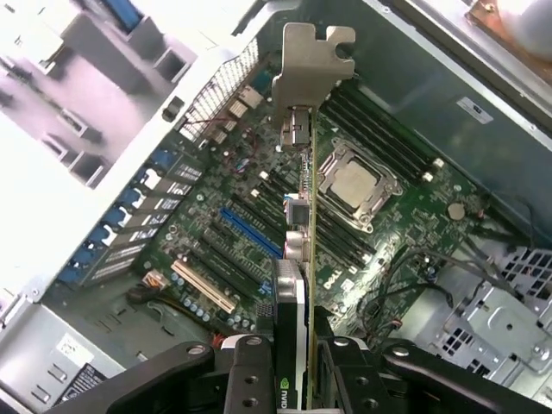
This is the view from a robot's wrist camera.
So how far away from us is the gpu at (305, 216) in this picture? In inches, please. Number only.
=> 5.7
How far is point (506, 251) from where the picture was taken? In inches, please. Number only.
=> 16.1
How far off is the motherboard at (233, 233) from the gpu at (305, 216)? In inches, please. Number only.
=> 10.2
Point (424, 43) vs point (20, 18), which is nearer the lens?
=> point (424, 43)
